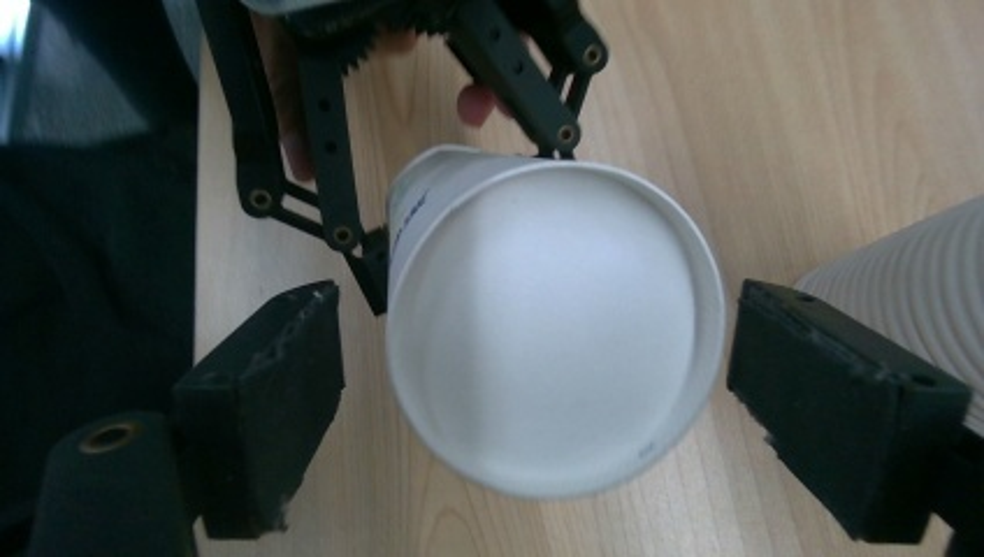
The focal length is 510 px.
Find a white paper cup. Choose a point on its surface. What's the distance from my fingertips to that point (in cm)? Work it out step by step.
Where the fingertips would meet: at (531, 307), depth ~ 11.2 cm
White paper cup: at (555, 321), depth ~ 9.6 cm
Ahead = object depth - fingertip depth = 9.6 - 11.2 = -1.6 cm
Right of the fingertips ~ 0.4 cm
Down from the fingertips ~ 0.2 cm
Distance = sqrt(ahead**2 + right**2 + down**2) = sqrt((-1.6)**2 + 0.4**2 + 0.2**2) = 1.7 cm
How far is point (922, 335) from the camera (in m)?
0.144
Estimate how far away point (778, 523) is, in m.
0.195
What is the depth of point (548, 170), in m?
0.091
